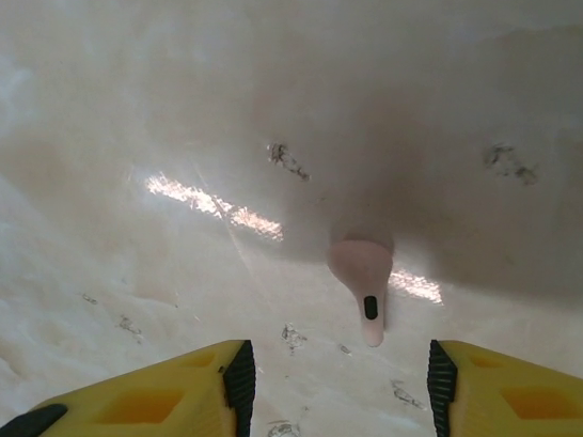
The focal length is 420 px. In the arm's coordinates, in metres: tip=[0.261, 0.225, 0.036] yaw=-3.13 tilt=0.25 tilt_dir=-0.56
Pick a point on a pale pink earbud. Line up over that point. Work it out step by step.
Pale pink earbud: at (362, 280)
Going straight down, the gripper lands at: (358, 311)
Gap right in the image ≈ 0.002 m
Gap up in the image ≈ 0.011 m
Image right, in the arm's axes = (cos(yaw), sin(yaw)) = (cos(-3.13), sin(-3.13)) = (-1.000, -0.012)
Image up, in the arm's axes = (-sin(yaw), cos(yaw)) = (0.012, -1.000)
Move = gap right × image right + gap up × image up = 0.002 × (-1.000, -0.012) + 0.011 × (0.012, -1.000) = (-0.002, -0.011) m
New position = tip + move = (0.261, 0.225) + (-0.002, -0.011) = (0.259, 0.214) m
Length of the move = √((-0.002)² + (-0.011)²) = 0.011 m
Lined up to begin with (within 0.02 m)? 0.011 < 0.02, so yes
